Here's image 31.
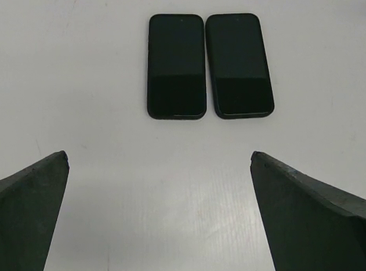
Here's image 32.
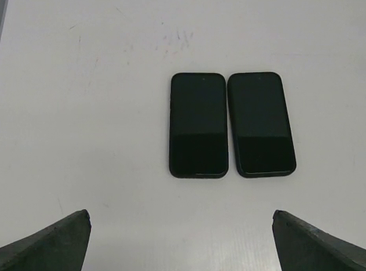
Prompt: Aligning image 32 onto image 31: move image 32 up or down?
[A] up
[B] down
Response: A

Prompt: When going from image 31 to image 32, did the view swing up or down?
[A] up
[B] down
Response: A

